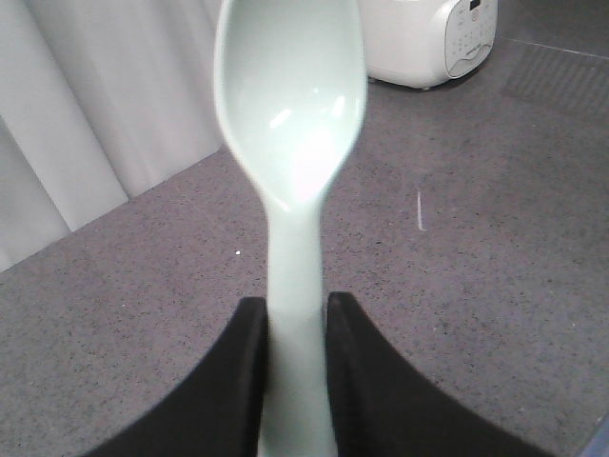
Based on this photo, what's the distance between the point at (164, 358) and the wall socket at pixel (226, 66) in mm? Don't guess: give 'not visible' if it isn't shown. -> not visible
From the camera's point of view, is the point at (23, 149) or the point at (298, 418) farther away? -> the point at (23, 149)
Where in the image do you see the spoon, and how far from the camera (in mm)? Don't guess: give 'not visible' if it isn't shown. -> (290, 104), 134 mm
Give me the range from the camera to the point at (366, 23). (in mm) -> about 769 mm
